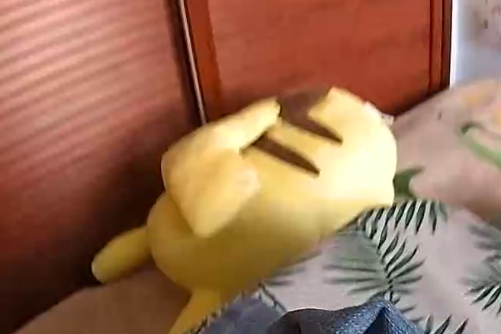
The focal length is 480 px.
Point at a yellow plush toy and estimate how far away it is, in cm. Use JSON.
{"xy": [258, 184], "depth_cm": 56.5}
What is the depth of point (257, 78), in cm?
79.8
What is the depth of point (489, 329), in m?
0.304
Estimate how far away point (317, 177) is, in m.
0.624
